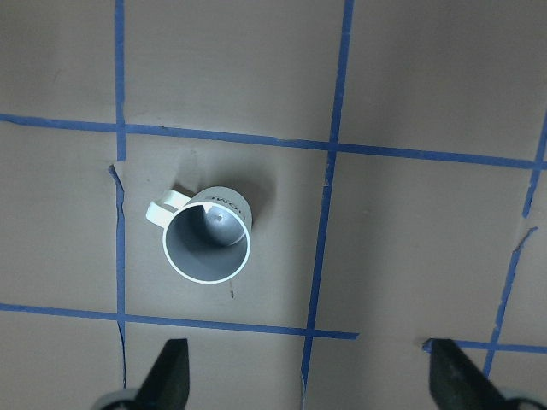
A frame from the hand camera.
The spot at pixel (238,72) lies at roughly 43 centimetres from the camera.
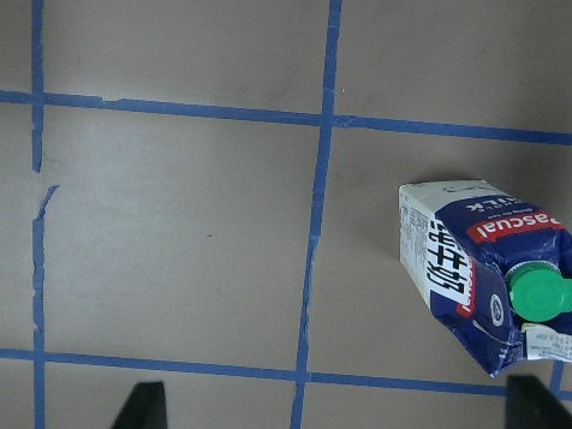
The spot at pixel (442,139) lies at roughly 47 centimetres from the camera.
